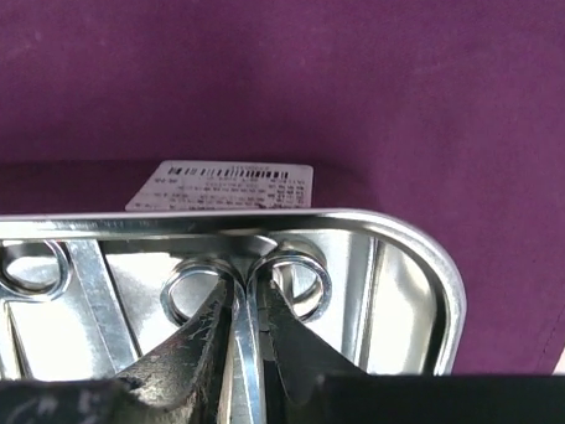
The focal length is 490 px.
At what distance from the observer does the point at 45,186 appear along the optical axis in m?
0.111

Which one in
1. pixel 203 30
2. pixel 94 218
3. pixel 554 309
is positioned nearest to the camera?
pixel 94 218

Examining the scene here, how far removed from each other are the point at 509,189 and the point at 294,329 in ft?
0.263

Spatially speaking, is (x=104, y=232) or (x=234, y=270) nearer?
(x=104, y=232)

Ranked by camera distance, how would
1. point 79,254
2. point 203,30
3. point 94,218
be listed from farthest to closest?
point 79,254 → point 203,30 → point 94,218

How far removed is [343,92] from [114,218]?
66 millimetres

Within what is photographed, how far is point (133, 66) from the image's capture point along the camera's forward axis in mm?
117

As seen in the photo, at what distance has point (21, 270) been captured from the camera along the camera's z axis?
14.2 cm

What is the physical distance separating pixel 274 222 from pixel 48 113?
2.66 inches

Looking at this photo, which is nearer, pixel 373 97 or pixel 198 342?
pixel 198 342

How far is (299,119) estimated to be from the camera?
0.127 meters

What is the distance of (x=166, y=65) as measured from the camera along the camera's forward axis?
11.8cm

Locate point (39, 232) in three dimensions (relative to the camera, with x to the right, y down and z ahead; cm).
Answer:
(-4.8, 0.4, 9.3)

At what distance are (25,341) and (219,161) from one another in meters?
0.091

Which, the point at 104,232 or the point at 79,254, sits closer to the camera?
the point at 104,232

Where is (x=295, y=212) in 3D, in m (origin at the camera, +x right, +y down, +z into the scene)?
(0.002, 0.000, 0.098)

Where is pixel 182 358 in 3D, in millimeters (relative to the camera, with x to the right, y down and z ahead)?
(-18, 26, 86)

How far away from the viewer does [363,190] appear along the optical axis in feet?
0.425

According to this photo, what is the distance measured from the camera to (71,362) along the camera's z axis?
160 millimetres

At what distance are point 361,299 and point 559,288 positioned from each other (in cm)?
6.6

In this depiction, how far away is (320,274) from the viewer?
14.6cm

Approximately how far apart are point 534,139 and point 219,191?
0.088 m

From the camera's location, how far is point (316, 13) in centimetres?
11.5
